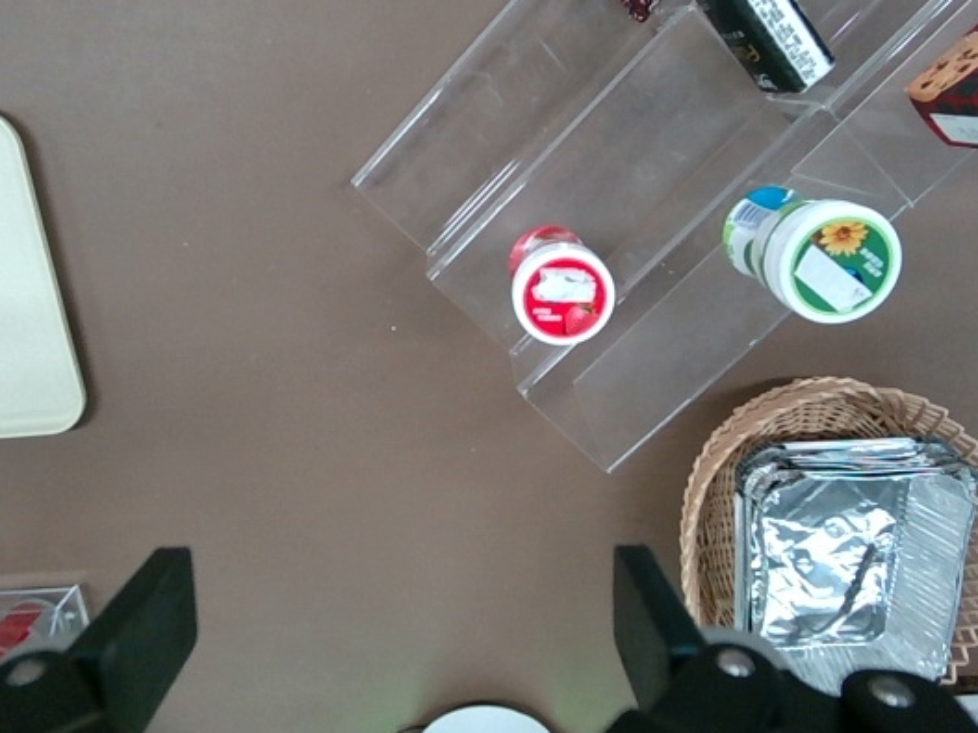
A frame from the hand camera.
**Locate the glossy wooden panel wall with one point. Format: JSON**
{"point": null}

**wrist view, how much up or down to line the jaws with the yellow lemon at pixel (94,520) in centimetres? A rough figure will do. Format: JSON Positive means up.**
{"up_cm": null}

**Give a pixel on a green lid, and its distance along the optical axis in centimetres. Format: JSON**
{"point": [832, 260], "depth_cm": 32}

